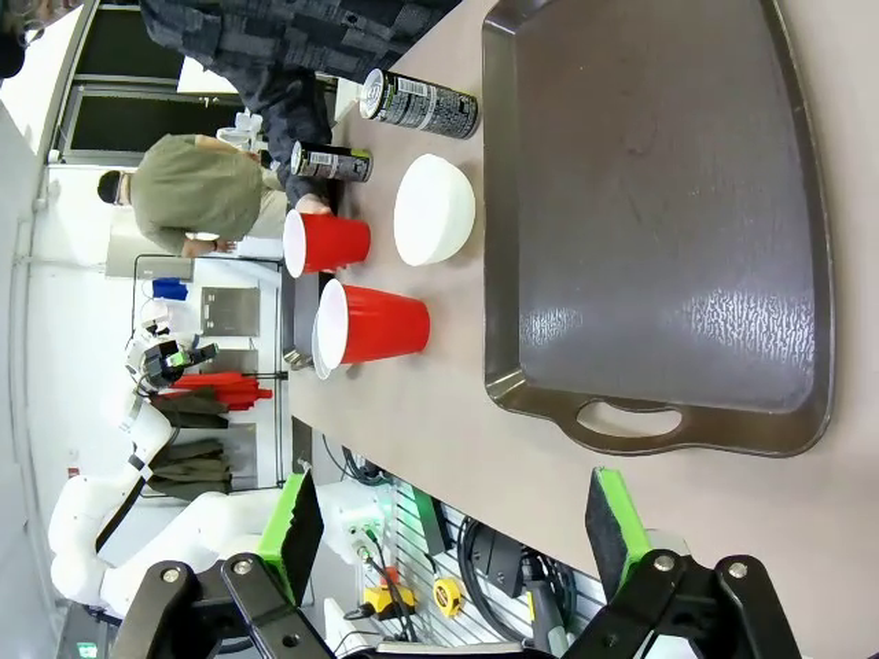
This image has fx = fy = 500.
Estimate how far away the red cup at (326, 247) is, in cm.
72.7
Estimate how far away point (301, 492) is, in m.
0.123
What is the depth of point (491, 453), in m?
0.467
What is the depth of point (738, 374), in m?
0.254
